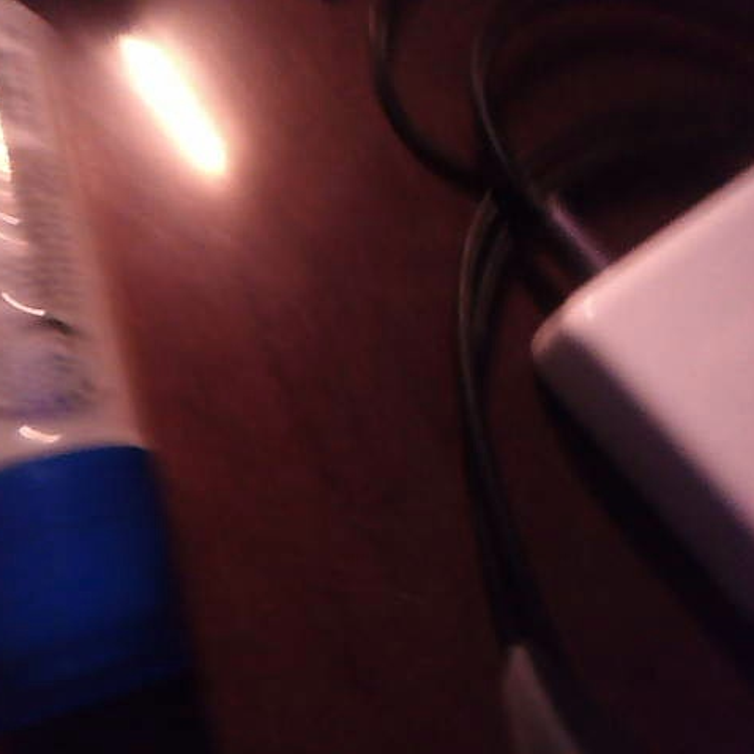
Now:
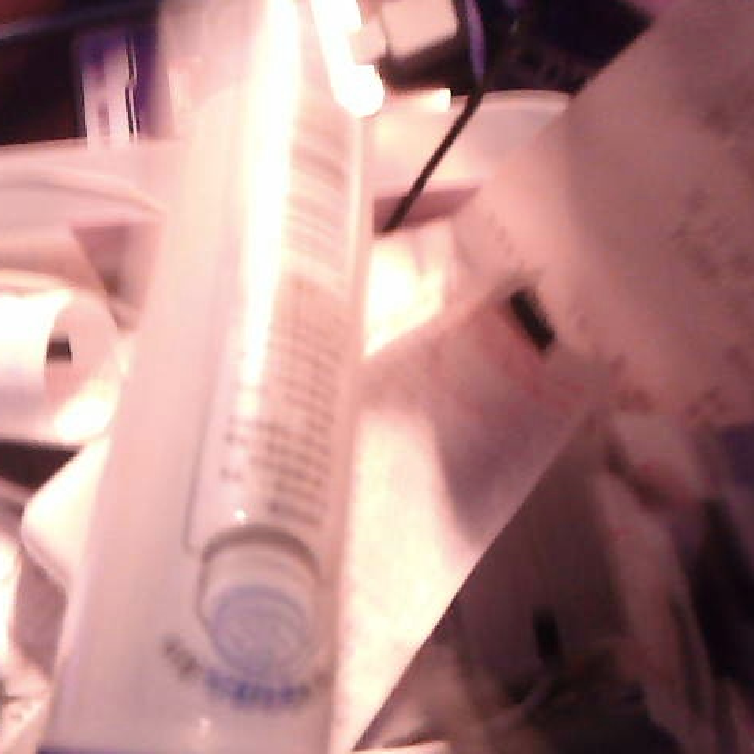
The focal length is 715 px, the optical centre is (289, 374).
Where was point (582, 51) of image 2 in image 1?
out of view
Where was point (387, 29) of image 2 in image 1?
out of view
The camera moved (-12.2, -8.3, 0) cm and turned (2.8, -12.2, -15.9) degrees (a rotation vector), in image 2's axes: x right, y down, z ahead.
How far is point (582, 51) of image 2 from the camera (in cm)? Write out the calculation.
Same point in image 1: out of view, so can't triangulate
Depth: about 23.7 cm
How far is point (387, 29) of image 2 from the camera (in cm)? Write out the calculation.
Same point in image 1: out of view, so can't triangulate
Depth: about 25.6 cm
